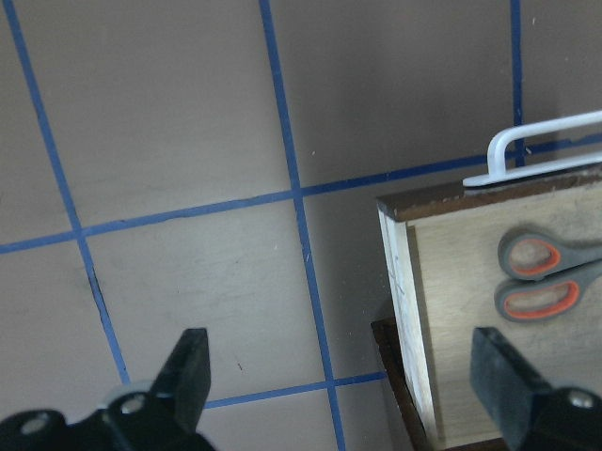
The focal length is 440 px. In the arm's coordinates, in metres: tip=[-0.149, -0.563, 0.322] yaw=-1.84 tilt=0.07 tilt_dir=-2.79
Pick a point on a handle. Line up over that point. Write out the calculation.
Handle: pixel (521, 301)
Where the gripper would land: (312, 182)
Gap right in the image ≈ 0.172 m
Gap up in the image ≈ -0.085 m
Image right, in the arm's axes = (cos(yaw), sin(yaw)) = (cos(-1.84), sin(-1.84)) = (-0.266, -0.964)
Image up, in the arm's axes = (-sin(yaw), cos(yaw)) = (0.964, -0.266)
Move = gap right * image right + gap up * image up = 0.172 * (-0.266, -0.964) + (-0.085) * (0.964, -0.266) = (-0.128, -0.143) m
New position = tip + move = (-0.149, -0.563) + (-0.128, -0.143) = (-0.277, -0.706) m
Distance to move = sqrt((-0.128)^2 + (-0.143)^2) = 0.192 m
Lined up already (within 0.02 m)? 0.192 >= 0.02, so no
